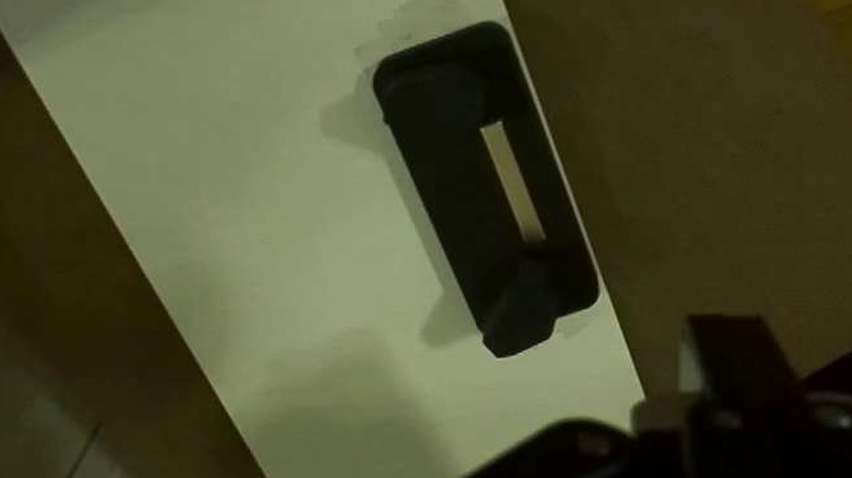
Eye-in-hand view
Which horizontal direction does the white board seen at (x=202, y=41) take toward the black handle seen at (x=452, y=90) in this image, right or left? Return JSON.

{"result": "right"}

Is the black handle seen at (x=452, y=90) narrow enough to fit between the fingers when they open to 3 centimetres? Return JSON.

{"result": false}

